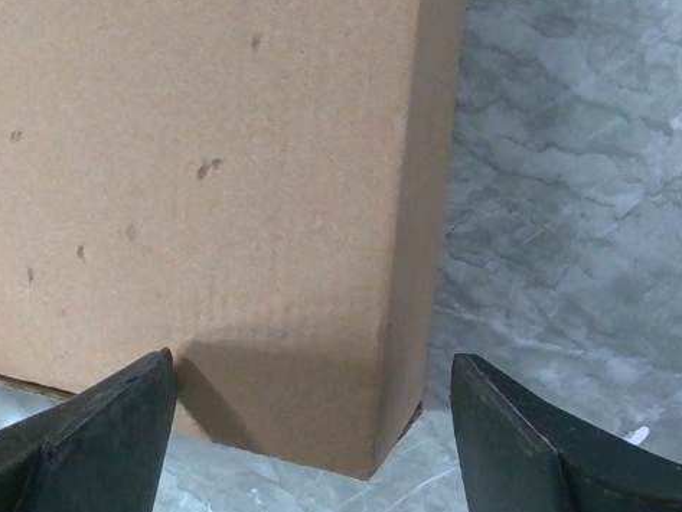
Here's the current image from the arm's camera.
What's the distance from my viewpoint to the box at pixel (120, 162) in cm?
It's about 15.3cm away.
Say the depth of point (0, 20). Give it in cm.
16.1cm.
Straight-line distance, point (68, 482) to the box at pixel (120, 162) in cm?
Somewhere around 8.8cm.
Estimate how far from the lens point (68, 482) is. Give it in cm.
Point (68, 482) sits about 8.6cm away.
